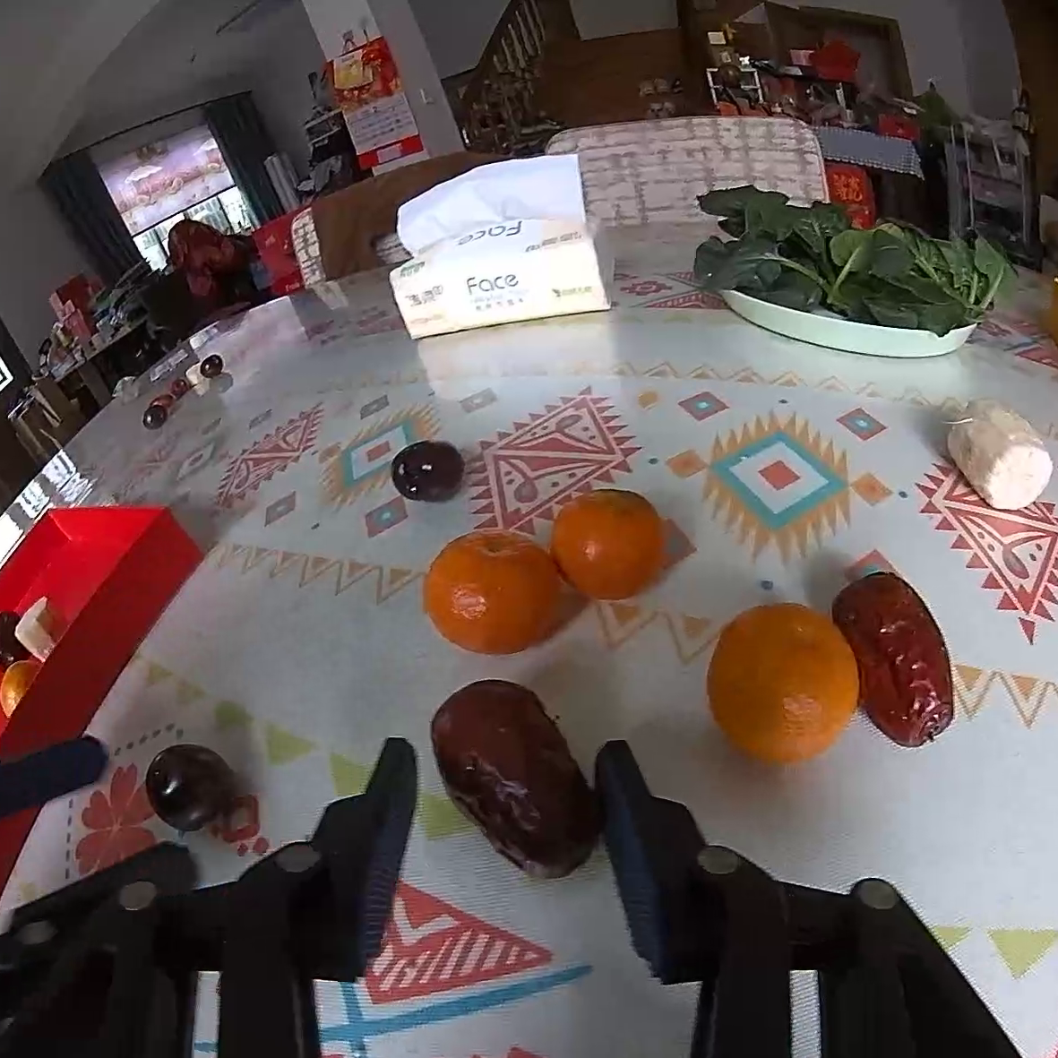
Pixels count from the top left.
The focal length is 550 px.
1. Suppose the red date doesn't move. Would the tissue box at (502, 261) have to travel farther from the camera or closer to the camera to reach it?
closer
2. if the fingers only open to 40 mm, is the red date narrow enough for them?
yes
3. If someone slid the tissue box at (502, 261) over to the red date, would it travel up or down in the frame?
down
